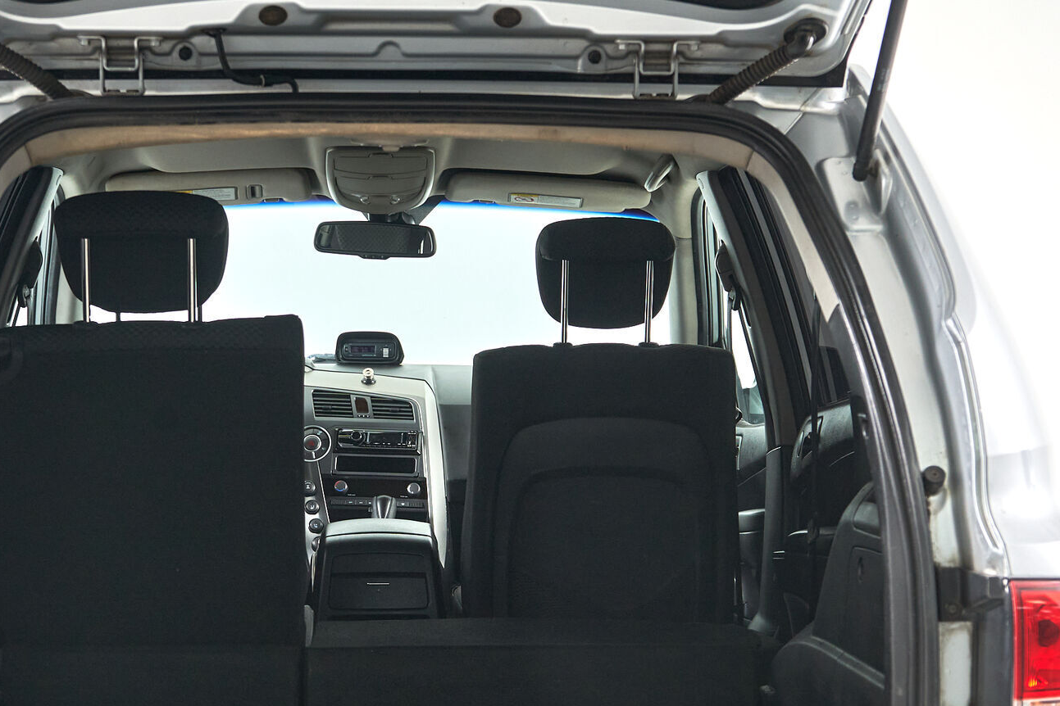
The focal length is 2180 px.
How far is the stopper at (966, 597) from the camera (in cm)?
212.0
